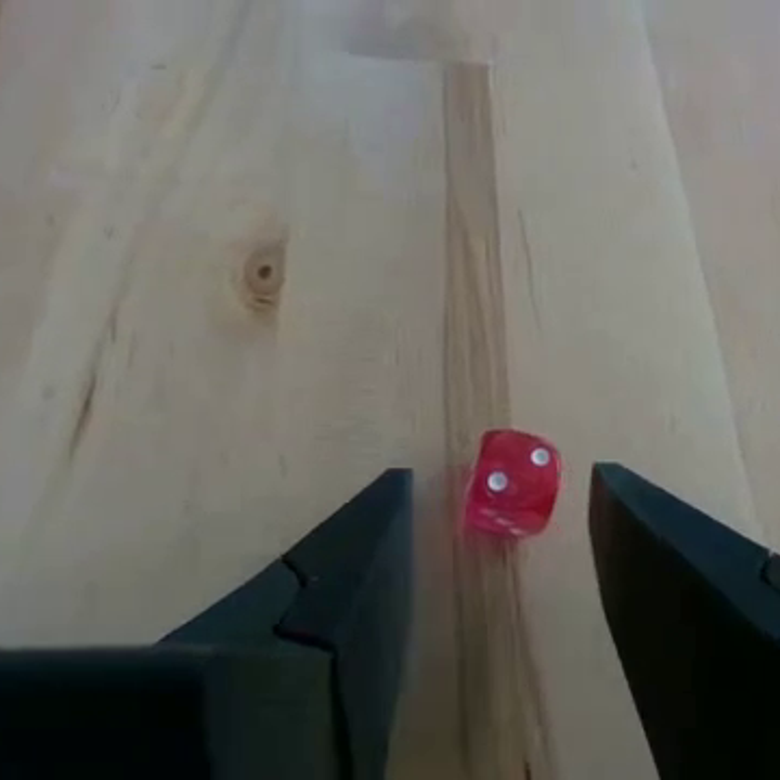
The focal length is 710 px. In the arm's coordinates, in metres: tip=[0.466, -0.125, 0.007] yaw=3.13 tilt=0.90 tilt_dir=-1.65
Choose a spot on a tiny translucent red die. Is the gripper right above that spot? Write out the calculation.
Tiny translucent red die: pixel (510, 484)
Going straight down, the gripper lands at: (513, 512)
Gap right in the image ≈ -0.001 m
Gap up in the image ≈ 0.004 m
Image right, in the arm's axes = (cos(yaw), sin(yaw)) = (cos(3.13), sin(3.13)) = (-1.000, 0.012)
Image up, in the arm's axes = (-sin(yaw), cos(yaw)) = (-0.012, -1.000)
Move = gap right × image right + gap up × image up = -0.001 × (-1.000, 0.012) + 0.004 × (-0.012, -1.000) = (0.001, -0.004) m
New position = tip + move = (0.466, -0.125) + (0.001, -0.004) = (0.467, -0.129) m
Distance to move = √(0.001² + (-0.004)²) = 0.004 m
Lined up (within 0.02 m)? 0.004 < 0.02, so yes
